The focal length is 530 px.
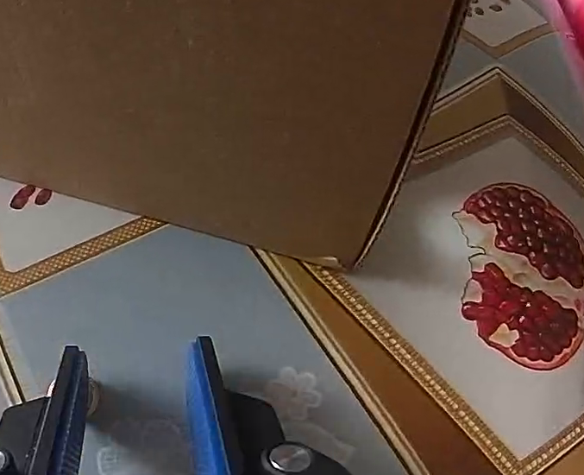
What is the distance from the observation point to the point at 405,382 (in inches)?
5.05

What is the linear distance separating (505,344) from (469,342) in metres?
0.011

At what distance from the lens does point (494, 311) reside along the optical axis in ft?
0.466

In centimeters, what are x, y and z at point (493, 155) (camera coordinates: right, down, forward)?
(7.2, -2.7, 17.4)

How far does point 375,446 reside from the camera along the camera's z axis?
119 millimetres

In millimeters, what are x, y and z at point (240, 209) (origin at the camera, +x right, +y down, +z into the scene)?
(-13, -7, 130)

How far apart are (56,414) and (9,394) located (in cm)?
4.1

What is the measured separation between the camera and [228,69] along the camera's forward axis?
0.310ft

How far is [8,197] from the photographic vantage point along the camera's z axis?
5.48 inches

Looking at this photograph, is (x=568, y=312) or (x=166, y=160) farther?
(x=568, y=312)

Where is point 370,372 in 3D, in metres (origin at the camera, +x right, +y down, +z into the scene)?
(0.021, 0.033, 0.129)

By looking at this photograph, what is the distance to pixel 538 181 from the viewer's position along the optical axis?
17.0 cm

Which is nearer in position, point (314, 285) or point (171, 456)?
point (171, 456)

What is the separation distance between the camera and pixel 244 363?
0.125m

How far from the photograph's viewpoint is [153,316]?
12.8cm

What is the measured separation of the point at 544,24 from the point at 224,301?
214mm

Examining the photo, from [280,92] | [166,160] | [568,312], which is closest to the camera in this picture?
[280,92]

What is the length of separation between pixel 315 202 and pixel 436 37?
5.1 cm

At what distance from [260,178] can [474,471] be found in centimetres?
8.9

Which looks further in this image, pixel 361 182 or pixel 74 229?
pixel 74 229

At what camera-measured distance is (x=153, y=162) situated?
0.398ft

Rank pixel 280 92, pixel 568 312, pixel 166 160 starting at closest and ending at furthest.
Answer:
pixel 280 92 < pixel 166 160 < pixel 568 312

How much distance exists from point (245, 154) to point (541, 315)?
0.099 meters
